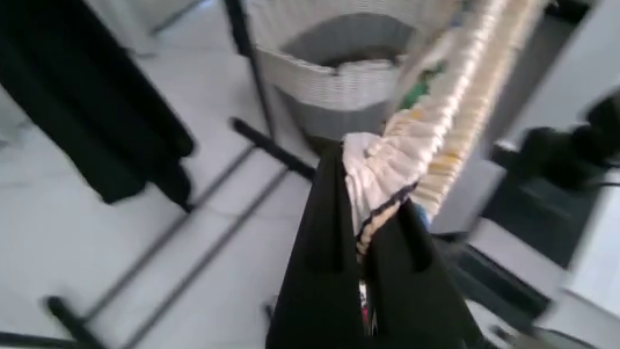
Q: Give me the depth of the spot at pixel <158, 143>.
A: 67.5 centimeters.
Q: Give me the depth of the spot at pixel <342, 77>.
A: 79.3 centimeters.
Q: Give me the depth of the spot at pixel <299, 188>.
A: 115.3 centimeters.
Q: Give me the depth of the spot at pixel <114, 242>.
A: 110.0 centimeters.
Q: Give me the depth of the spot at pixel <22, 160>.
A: 124.9 centimeters.
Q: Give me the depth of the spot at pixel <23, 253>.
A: 110.0 centimeters.
